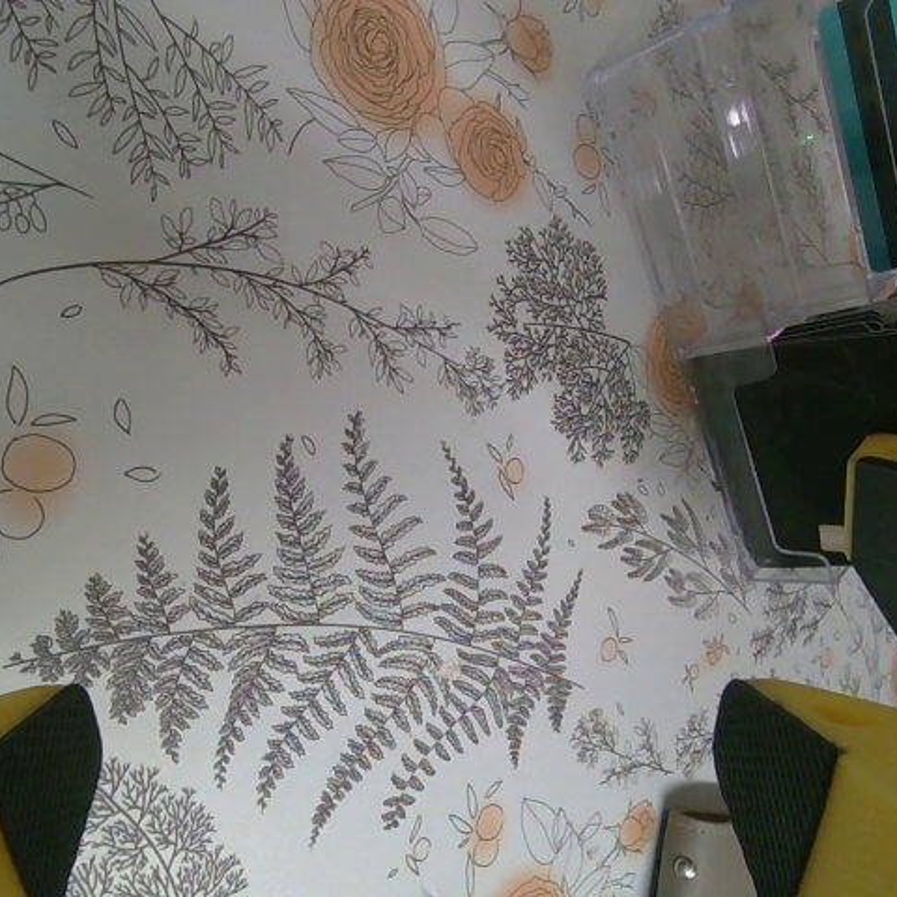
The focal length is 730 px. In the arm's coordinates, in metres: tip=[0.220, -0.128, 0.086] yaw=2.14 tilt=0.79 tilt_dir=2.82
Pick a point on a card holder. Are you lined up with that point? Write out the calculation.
Card holder: pixel (684, 849)
Spot straight below the gripper: (184, 619)
Error right in the picture ≈ 0.170 m
Error up in the picture ≈ -0.103 m
Picture right, in the arm's axes = (cos(yaw), sin(yaw)) = (cos(2.14), sin(2.14)) = (-0.539, 0.842)
Picture up, in the arm's axes = (-sin(yaw), cos(yaw)) = (-0.842, -0.539)
Move = error right · picture right + error up · picture up = 0.170 · (-0.539, 0.842) + (-0.103) · (-0.842, -0.539) = (-0.005, 0.199) m
Target = tip + move = (0.220, -0.128) + (-0.005, 0.199) = (0.215, 0.071) m
Length of the move = √((-0.005)² + 0.199²) = 0.199 m
Lined up (within 0.02 m)? 0.199 ≥ 0.02, so no
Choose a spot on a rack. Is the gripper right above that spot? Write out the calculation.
Rack: pixel (722, 170)
Spot straight below the gripper: (184, 619)
Error right in the picture ≈ 0.210 m
Error up in the picture ≈ 0.140 m
Picture right, in the arm's axes = (cos(yaw), sin(yaw)) = (cos(2.14), sin(2.14)) = (-0.539, 0.842)
Picture up, in the arm's axes = (-sin(yaw), cos(yaw)) = (-0.842, -0.539)
Move = error right · picture right + error up · picture up = 0.210 · (-0.539, 0.842) + 0.140 · (-0.842, -0.539) = (-0.231, 0.101) m
Target = tip + move = (0.220, -0.128) + (-0.231, 0.101) = (-0.011, -0.027) m
Length of the move = √((-0.231)² + 0.101²) = 0.252 m
Lined up (within 0.02 m)? 0.252 ≥ 0.02, so no
